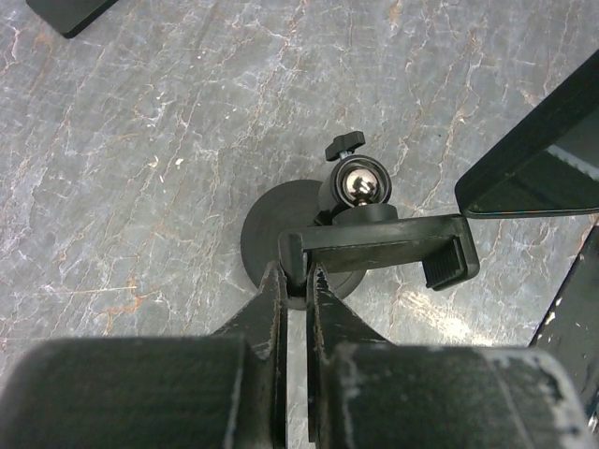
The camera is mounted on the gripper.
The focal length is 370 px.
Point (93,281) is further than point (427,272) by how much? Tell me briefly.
About 17.4 centimetres further away.
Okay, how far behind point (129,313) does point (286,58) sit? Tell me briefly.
5.8 centimetres, approximately.
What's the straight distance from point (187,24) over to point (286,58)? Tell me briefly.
About 11.5 centimetres, straight-line.
